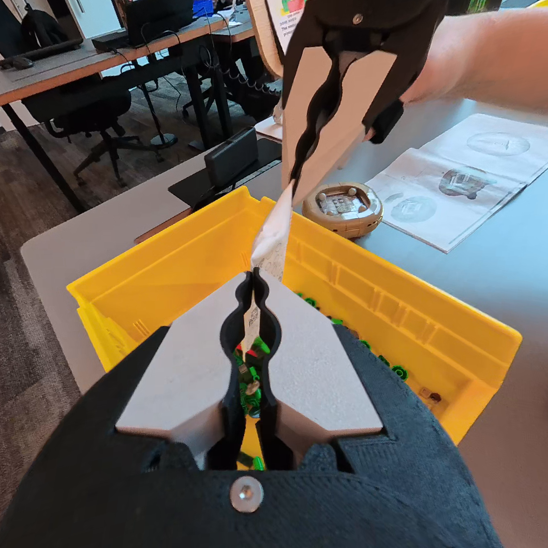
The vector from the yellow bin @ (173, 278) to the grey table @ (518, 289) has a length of 383 mm.
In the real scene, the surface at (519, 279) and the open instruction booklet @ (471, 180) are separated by 193 mm, point to point.
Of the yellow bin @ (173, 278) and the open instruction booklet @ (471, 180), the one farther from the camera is the open instruction booklet.
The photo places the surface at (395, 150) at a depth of 559 mm.
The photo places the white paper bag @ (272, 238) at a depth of 161 mm.
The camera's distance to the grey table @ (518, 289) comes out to 329 mm.
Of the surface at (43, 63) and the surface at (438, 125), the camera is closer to the surface at (438, 125).
